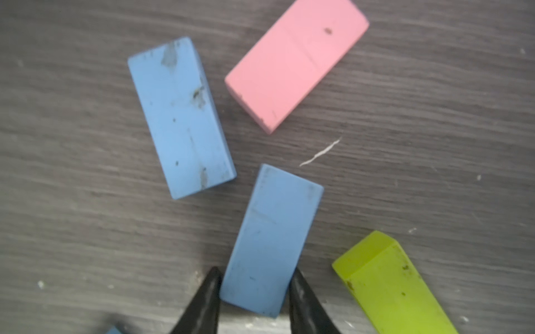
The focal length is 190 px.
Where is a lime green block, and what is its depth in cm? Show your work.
Pixel: (391, 283)
Edges: (367, 316), (422, 278)
Size in the image = sqrt((422 - 367)^2 + (316 - 278)^2) = 67 px
Physical size: about 2.9 cm
Depth = focal length * physical size / size in the image = 190 * 2.9 / 67 = 8.2 cm
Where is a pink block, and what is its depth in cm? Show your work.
Pixel: (295, 63)
Edges: (269, 29), (321, 78)
Size in the image = sqrt((321 - 269)^2 + (78 - 29)^2) = 71 px
Physical size: about 2.8 cm
Depth = focal length * physical size / size in the image = 190 * 2.8 / 71 = 7.5 cm
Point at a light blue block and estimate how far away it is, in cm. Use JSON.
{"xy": [272, 240], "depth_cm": 8.1}
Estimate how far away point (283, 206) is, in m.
0.081
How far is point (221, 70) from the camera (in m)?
0.095
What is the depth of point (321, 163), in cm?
9.6
